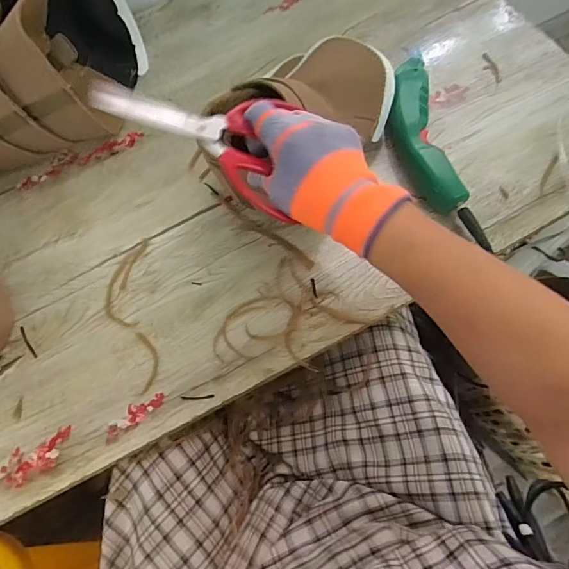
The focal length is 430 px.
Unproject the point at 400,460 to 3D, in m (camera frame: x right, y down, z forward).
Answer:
(0.119, 0.179, 0.437)

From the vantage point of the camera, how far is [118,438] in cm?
42.0

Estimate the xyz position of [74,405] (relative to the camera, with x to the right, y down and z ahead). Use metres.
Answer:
(-0.214, 0.123, 0.434)

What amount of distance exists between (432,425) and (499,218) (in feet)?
0.819

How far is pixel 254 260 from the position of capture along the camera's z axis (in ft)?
1.601

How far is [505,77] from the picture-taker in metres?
0.582

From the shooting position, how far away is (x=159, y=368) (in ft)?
1.465

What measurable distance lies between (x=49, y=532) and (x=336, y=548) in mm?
680

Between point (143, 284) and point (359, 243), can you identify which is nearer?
point (359, 243)

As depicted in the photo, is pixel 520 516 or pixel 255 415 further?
pixel 255 415

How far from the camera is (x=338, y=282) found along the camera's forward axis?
475mm

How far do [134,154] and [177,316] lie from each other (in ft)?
0.793

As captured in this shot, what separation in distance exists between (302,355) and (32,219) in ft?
1.226

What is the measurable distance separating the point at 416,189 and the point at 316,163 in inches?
9.38

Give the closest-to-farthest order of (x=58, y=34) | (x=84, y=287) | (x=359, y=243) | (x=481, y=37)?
(x=359, y=243)
(x=84, y=287)
(x=58, y=34)
(x=481, y=37)

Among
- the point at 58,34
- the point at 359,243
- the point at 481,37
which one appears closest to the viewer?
the point at 359,243

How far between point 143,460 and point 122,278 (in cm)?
19.8

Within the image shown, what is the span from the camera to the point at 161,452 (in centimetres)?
42.9

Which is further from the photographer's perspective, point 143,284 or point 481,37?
point 481,37

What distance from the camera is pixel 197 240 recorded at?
0.503 metres

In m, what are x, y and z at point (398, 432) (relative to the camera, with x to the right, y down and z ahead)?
(0.119, 0.153, 0.444)

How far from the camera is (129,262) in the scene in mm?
497

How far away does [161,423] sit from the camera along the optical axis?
1.395ft
